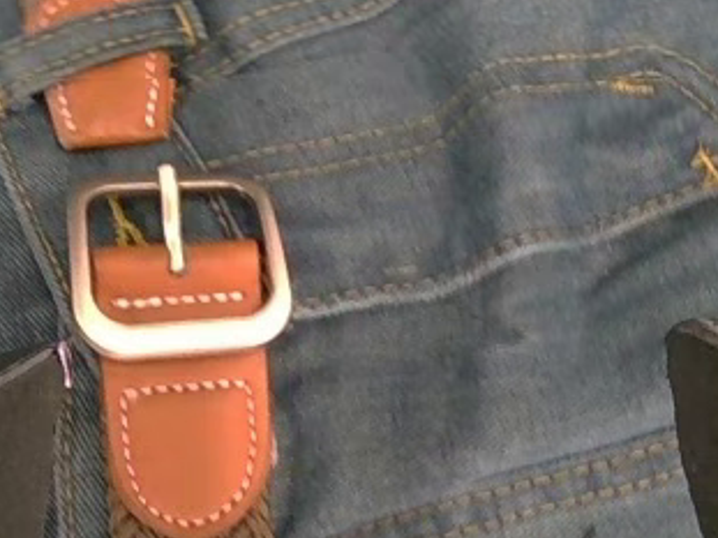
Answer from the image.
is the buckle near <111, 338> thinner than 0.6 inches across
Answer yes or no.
no
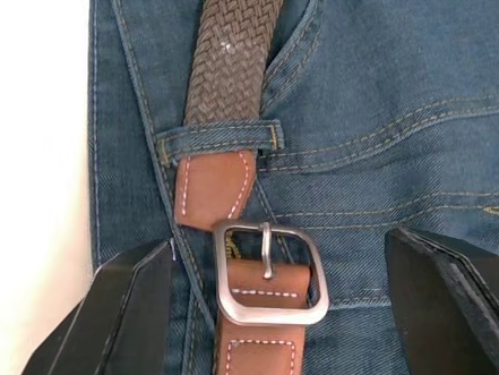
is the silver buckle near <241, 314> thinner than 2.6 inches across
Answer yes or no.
yes
